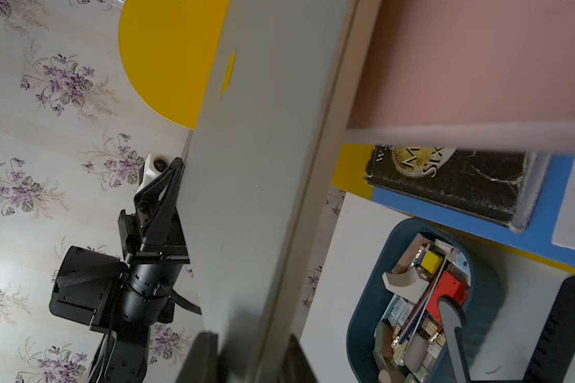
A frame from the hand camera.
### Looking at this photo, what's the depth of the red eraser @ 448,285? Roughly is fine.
approx. 462 mm

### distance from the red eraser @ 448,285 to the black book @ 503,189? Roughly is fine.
approx. 214 mm

